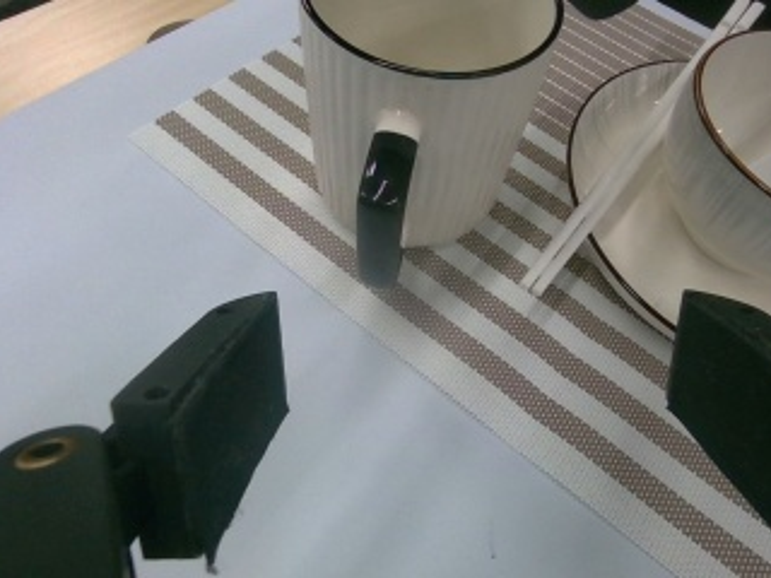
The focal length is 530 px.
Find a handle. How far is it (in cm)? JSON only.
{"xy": [396, 138], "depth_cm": 15.4}
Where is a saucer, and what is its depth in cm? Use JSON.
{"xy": [651, 258], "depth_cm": 24.1}
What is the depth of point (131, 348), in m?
0.198
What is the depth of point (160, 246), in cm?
22.1
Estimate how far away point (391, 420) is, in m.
0.197
